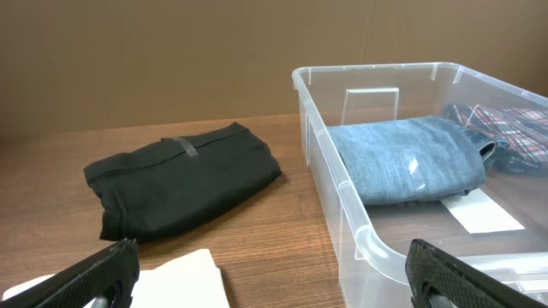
The photo places the container at a depth of 18.3 inches.
A string stretched from the denim near (419, 158) to the container near (353, 94) would measure 6.6 inches.
Along its longest axis, the black garment measures 8.8 inches.
